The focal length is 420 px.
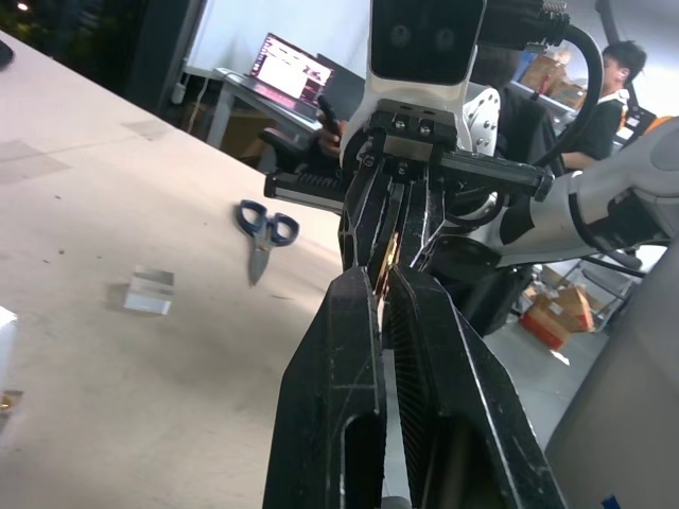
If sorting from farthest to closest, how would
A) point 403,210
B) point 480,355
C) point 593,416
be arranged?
point 593,416 > point 403,210 > point 480,355

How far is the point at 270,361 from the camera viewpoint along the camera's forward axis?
0.291m

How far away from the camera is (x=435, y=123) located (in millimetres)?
174

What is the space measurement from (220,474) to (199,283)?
15.4 centimetres

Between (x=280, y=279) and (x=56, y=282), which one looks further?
(x=280, y=279)

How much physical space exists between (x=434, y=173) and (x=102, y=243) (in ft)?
0.836

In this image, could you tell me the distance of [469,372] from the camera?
6.2 centimetres

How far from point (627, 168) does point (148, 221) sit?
365 mm

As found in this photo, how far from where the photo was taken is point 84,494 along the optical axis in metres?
0.170

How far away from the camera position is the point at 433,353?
64 millimetres

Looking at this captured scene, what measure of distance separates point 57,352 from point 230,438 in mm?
102

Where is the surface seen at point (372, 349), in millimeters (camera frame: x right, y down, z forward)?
(5, 15, 66)

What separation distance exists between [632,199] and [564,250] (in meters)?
0.061

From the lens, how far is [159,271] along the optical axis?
301 millimetres

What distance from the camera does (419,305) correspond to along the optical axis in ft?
0.243

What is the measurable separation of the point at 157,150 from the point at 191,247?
0.695 feet

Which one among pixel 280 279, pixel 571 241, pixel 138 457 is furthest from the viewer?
pixel 280 279

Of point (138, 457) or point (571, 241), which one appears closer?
point (138, 457)

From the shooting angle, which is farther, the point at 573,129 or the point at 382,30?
the point at 573,129

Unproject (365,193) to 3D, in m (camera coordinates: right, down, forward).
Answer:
(0.009, -0.022, 0.156)

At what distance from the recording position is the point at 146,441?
201 mm

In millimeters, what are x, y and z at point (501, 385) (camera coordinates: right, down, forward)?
(24, 20, 62)

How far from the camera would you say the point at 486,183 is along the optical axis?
0.172m
